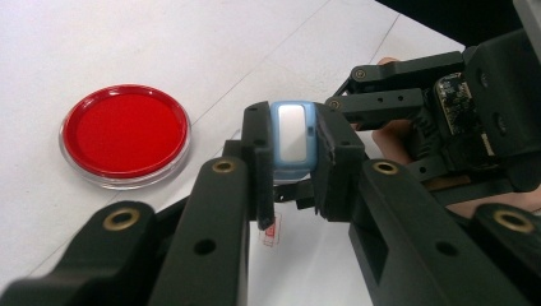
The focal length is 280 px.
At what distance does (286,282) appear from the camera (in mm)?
170

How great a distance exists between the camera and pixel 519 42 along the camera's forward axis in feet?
0.306

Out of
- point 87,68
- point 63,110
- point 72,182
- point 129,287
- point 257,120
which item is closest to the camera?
point 129,287

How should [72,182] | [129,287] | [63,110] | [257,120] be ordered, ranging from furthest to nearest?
[63,110], [72,182], [257,120], [129,287]

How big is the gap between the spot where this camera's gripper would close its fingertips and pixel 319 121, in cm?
1.6

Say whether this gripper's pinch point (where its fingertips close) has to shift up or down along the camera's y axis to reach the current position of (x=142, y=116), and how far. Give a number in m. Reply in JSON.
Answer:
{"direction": "up", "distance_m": 0.021}

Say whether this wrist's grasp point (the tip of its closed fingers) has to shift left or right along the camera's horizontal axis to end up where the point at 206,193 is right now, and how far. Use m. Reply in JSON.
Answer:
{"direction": "left", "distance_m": 0.021}

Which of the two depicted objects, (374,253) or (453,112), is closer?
(374,253)

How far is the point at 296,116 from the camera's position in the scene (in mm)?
105

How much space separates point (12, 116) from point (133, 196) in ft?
0.328

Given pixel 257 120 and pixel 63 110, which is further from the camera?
pixel 63 110

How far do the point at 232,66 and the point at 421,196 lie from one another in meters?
0.227

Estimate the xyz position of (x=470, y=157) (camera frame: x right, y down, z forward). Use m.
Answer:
(0.090, 0.002, 0.124)

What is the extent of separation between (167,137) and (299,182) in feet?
0.331

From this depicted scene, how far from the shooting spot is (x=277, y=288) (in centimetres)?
16.6

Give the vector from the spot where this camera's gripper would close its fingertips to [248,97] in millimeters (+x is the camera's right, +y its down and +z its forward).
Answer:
(-25, -45, 137)

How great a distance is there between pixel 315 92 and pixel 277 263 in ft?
0.544

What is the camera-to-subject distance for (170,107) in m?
0.201

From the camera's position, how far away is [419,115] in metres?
0.141

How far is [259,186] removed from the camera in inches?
3.44

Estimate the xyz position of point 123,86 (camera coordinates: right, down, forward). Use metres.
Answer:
(-0.106, -0.048, 0.197)

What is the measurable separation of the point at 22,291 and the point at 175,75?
22.0 cm

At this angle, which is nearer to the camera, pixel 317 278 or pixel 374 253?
pixel 374 253

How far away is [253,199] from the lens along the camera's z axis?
0.089 metres

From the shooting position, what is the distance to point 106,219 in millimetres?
60

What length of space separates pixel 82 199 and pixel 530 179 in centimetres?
23.4

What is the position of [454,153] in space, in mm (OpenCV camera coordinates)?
(85, 0, 127)
